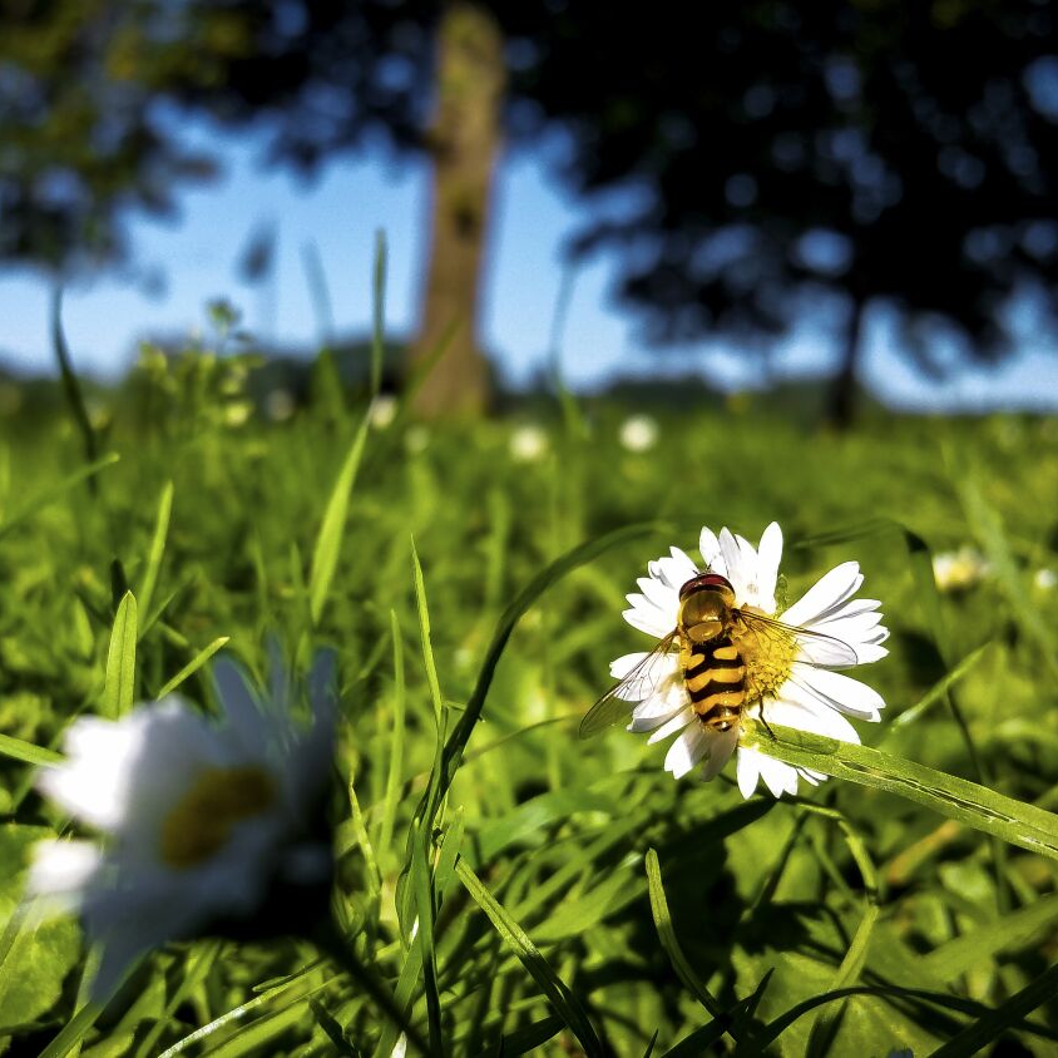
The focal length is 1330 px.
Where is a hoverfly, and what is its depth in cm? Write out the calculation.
Location: (716, 659)
Edges: (576, 728), (839, 639)
Size in pixels = sqrt((839 - 576)**2 + (728 - 639)**2) = 278 px
Physical size ~ 1.9 cm
Distance from the camera = focal length * physical size / size in pixels = 1330 * 1.9 / 278 = 9.1 cm
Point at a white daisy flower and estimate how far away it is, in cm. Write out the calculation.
Location: (194, 817)
Edges: (67, 906), (335, 718)
Size in pixels = sqrt((335 - 67)**2 + (906 - 718)**2) = 327 px
Physical size ~ 1.8 cm
Distance from the camera = focal length * physical size / size in pixels = 1330 * 1.8 / 327 = 7.3 cm
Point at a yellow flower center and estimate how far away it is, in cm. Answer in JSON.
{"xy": [213, 812], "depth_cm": 7.3}
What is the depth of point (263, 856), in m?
0.07
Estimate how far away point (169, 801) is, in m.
0.07
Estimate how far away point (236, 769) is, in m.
0.07
